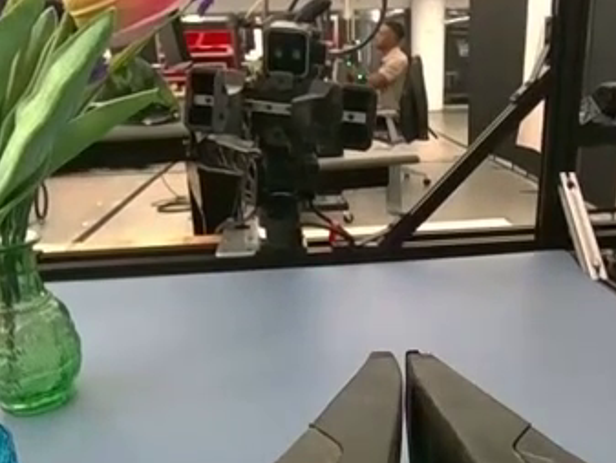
camera depth of the point at [488, 229]:
828 millimeters
the point at [499, 295]–the point at [488, 229] distance:
214 millimeters
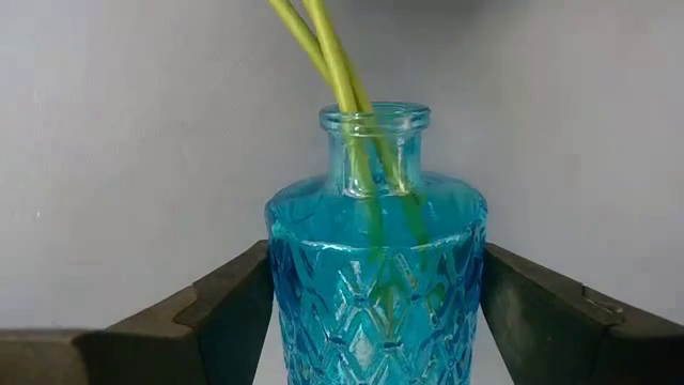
camera depth of the point at [654, 30]:
136 millimeters
the point at [100, 365]–the point at [654, 30] distance:
198 millimeters
